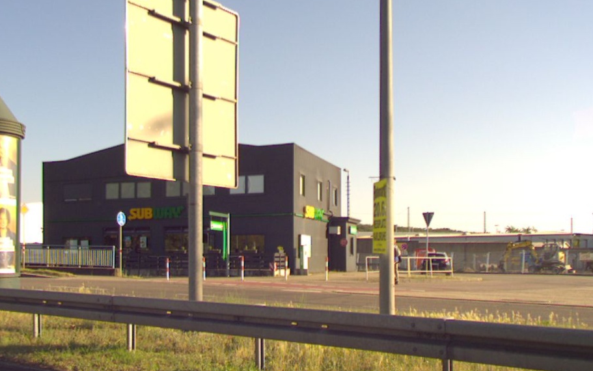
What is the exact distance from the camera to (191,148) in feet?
33.4

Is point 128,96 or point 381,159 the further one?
point 128,96

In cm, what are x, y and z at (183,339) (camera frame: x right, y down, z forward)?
(-162, 213, 906)

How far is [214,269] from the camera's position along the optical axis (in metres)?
38.2

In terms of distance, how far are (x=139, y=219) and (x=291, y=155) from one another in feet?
34.6

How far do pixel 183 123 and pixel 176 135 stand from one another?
0.29 metres

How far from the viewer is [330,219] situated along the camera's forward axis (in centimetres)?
4376

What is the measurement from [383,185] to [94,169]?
36233mm

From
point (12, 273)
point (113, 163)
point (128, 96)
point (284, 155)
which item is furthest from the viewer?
point (113, 163)

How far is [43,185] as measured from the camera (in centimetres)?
4270

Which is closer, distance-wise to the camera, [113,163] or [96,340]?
[96,340]

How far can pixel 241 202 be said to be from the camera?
3793cm

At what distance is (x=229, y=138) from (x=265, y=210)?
26.2 metres

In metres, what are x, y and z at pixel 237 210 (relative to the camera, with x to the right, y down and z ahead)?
(-3.44, 1.45, 37.85)

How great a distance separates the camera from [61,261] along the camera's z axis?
31141 millimetres

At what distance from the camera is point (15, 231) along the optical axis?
53.4 feet

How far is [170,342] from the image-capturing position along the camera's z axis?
341 inches

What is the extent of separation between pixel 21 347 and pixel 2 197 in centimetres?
898

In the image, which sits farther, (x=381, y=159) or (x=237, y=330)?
(x=381, y=159)

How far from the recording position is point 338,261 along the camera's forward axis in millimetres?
43465

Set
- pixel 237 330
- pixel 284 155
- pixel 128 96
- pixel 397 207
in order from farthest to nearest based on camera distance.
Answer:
1. pixel 284 155
2. pixel 128 96
3. pixel 397 207
4. pixel 237 330

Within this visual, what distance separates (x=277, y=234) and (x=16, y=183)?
71.0 feet

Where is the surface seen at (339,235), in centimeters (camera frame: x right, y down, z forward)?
(282, 326, 4357)
